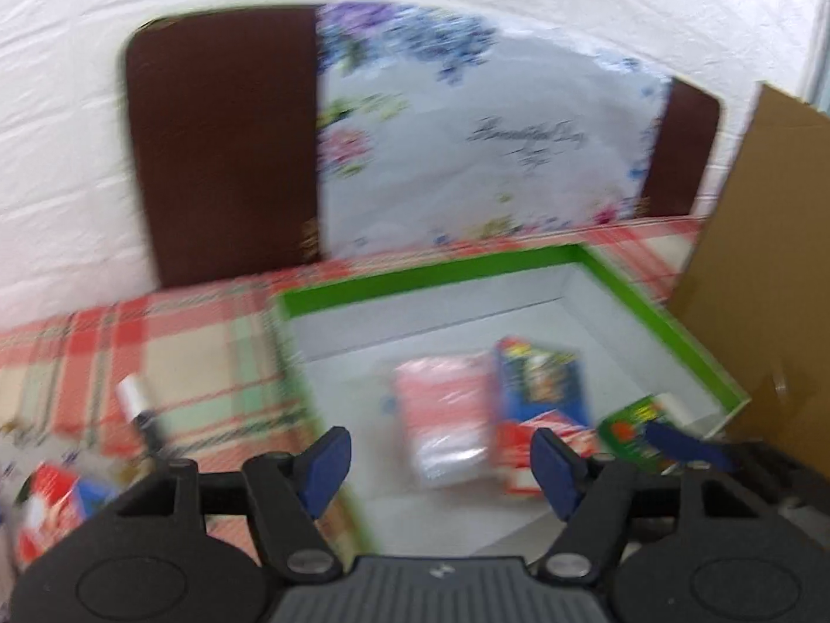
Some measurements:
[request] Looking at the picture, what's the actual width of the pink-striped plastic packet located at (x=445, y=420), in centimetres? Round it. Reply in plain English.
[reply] To fit around the pink-striped plastic packet located at (x=445, y=420), the fingers should spread 6cm.
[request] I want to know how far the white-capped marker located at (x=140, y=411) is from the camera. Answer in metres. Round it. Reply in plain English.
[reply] In this image, the depth of the white-capped marker located at (x=140, y=411) is roughly 0.24m.
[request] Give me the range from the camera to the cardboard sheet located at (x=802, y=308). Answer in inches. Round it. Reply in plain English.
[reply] Looking through the camera, the cardboard sheet located at (x=802, y=308) is about 9in away.
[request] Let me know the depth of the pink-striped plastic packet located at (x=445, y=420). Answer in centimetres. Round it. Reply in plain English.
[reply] In this image, the depth of the pink-striped plastic packet located at (x=445, y=420) is roughly 25cm.
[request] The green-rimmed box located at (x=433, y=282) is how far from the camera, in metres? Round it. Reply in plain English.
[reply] The z-distance from the camera to the green-rimmed box located at (x=433, y=282) is 0.32m.
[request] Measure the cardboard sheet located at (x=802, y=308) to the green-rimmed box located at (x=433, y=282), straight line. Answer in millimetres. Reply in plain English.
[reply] The cardboard sheet located at (x=802, y=308) and the green-rimmed box located at (x=433, y=282) are 286mm apart.
